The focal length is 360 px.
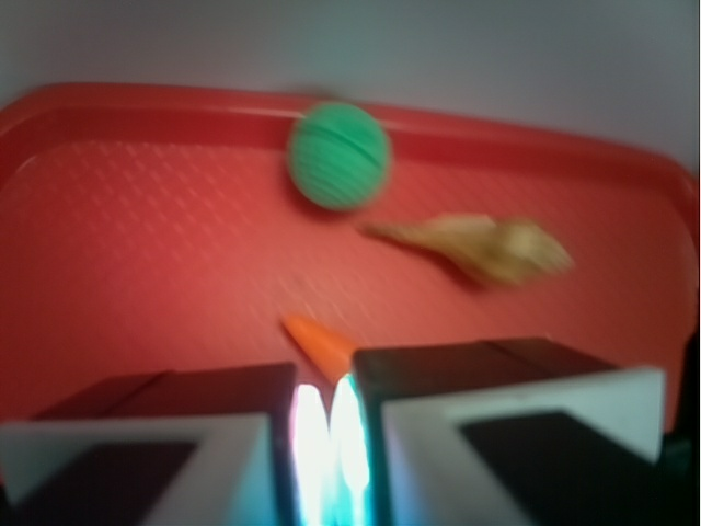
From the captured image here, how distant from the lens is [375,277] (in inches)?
6.40

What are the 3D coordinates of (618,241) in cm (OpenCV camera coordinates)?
(15.5, -1.5, 18.6)

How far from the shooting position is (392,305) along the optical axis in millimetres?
160

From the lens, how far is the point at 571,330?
171mm

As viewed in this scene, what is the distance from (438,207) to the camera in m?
0.175

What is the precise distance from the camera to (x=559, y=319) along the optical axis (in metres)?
0.172

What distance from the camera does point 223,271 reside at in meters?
0.155

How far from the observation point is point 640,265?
18.5 cm

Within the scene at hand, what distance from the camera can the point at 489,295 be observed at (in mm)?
169

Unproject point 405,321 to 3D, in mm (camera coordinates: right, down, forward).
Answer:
(32, 23, 159)

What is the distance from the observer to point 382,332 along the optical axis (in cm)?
15.7
